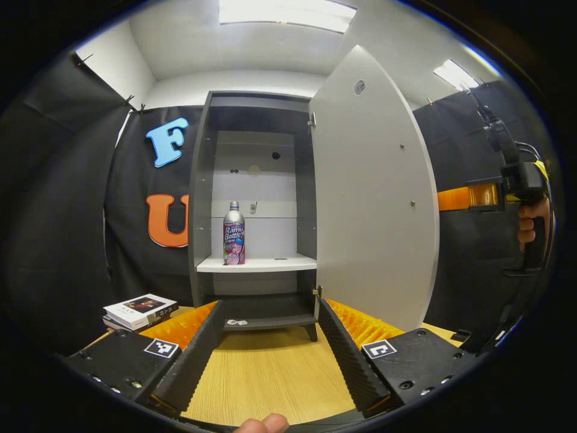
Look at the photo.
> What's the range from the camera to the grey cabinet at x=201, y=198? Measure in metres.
Approx. 0.531 m.
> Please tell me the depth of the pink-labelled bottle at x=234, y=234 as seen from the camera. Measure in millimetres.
Approx. 510 mm.
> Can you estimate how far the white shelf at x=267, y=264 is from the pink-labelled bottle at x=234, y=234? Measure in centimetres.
Approx. 13.3 cm.
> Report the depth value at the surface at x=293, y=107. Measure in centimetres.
Approx. 56.6 cm.
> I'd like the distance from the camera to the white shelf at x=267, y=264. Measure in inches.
Approx. 20.6 in.
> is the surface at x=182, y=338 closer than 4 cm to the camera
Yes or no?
No.
